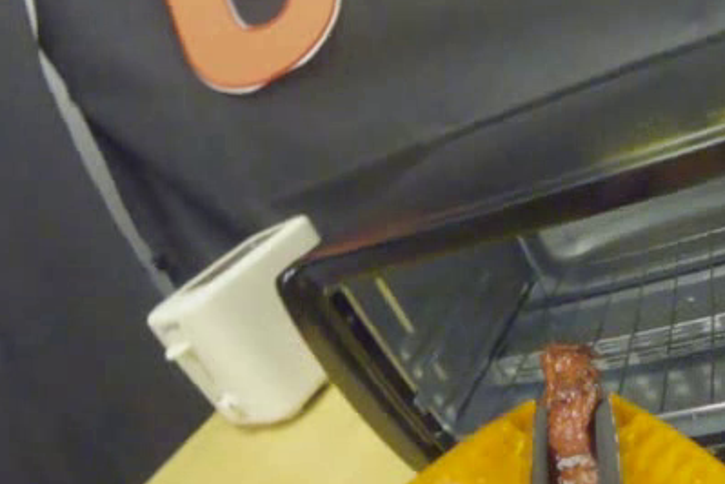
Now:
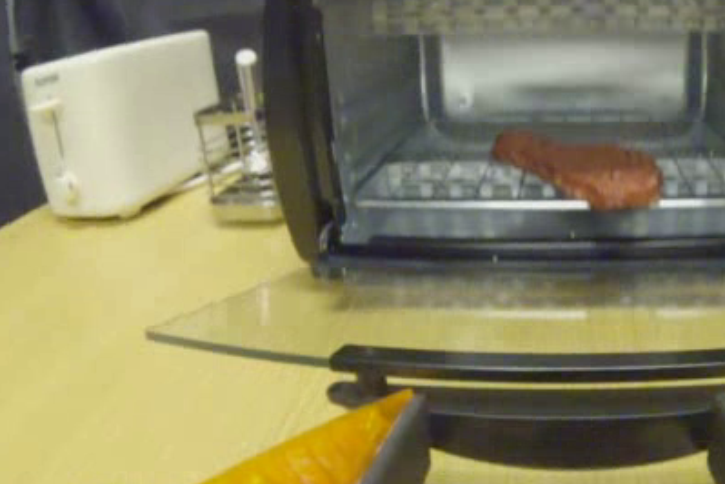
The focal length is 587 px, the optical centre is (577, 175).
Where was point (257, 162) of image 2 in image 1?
hidden
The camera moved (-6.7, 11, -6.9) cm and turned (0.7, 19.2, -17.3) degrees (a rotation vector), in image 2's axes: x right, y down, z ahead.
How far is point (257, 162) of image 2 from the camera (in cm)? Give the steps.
Match in image 1: hidden, so can't triangulate
Estimated depth ≈ 43.9 cm
